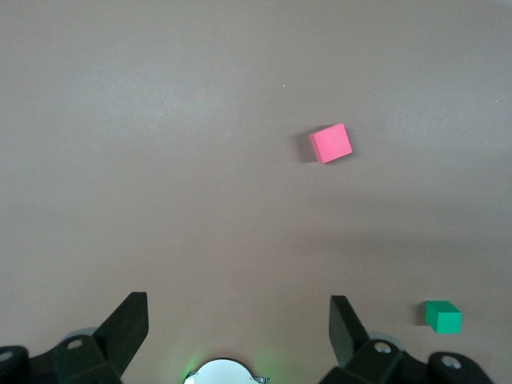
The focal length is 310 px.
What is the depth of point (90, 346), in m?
0.104
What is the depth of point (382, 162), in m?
0.651
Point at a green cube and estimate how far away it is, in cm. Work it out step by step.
Location: (443, 316)
Edge pixels: (443, 301), (443, 333)
Size in the image = 333 - 301 = 32 px
Real size ≈ 6.7 cm
Distance = focal length × real size / size in the image = 310 × 6.7 / 32 = 64.9 cm
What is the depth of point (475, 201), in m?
0.663
